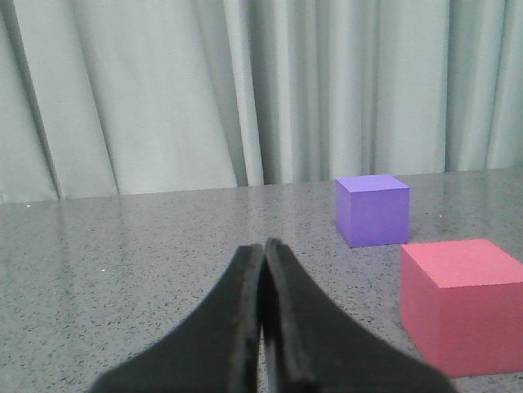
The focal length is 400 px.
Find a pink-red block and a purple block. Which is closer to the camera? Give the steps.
Pink-red block: at (462, 286), depth ~ 22.1 cm
Purple block: at (373, 217), depth ~ 40.7 cm
Comparison: 22.1 < 40.7
Answer: pink-red block
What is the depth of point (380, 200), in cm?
40.2
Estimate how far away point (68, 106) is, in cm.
62.1
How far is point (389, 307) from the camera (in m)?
0.306
